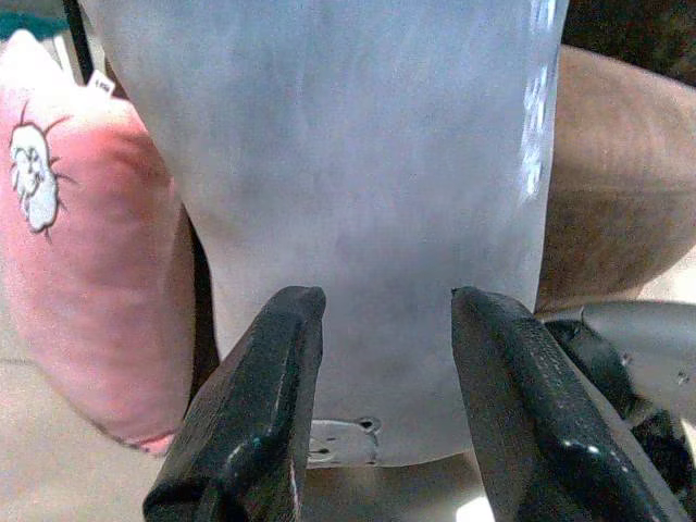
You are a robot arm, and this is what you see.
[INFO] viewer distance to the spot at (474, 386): 0.087 m
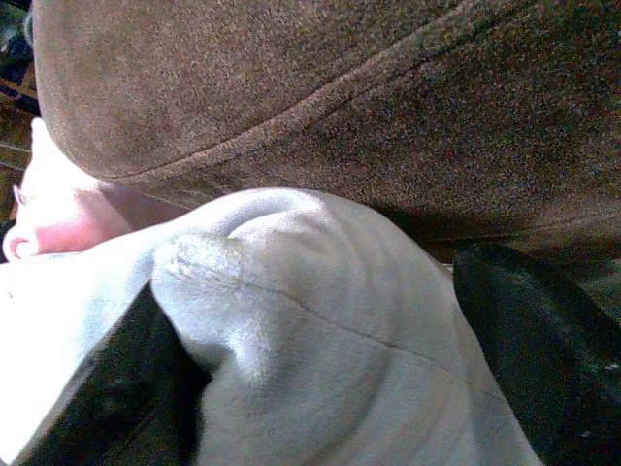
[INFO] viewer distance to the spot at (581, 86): 0.082 m
